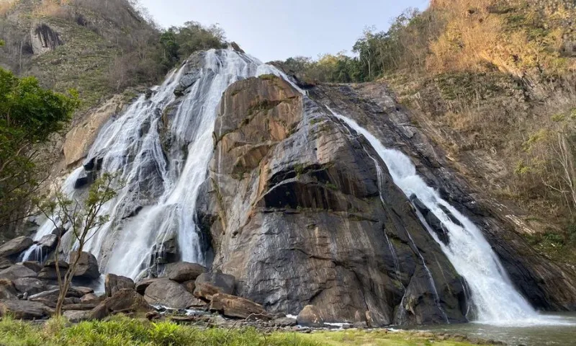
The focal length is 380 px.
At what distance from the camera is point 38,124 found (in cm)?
1415

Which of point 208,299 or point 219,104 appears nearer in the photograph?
point 208,299

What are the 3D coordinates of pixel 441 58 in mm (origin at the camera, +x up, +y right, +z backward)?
(13865, 18589, -46688)

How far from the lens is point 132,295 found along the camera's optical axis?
14.7m

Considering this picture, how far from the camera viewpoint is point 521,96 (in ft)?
124

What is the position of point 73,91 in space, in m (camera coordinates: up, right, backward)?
(3.09, -8.10, -14.52)

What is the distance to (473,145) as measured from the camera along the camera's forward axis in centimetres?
3528

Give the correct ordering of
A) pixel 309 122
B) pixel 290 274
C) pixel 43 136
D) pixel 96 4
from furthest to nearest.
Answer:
pixel 96 4 > pixel 309 122 > pixel 290 274 > pixel 43 136

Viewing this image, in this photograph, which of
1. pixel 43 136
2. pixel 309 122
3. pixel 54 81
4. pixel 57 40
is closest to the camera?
pixel 43 136

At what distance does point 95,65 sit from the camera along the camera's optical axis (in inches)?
2302

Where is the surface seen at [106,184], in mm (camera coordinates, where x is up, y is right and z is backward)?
(-897, -13720, -29000)

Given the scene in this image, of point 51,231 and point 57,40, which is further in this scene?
point 57,40

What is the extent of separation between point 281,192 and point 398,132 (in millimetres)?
19853

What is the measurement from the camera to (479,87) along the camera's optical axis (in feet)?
134

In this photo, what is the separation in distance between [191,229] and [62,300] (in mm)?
12423

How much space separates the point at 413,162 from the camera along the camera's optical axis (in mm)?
31578

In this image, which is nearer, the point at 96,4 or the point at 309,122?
the point at 309,122

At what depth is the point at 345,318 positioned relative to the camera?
16.3m

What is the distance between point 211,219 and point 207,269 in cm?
427

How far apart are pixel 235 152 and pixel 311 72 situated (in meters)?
41.0

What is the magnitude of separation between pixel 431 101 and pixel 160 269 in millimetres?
32753

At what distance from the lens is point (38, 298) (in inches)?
653

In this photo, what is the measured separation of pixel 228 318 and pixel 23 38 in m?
69.6
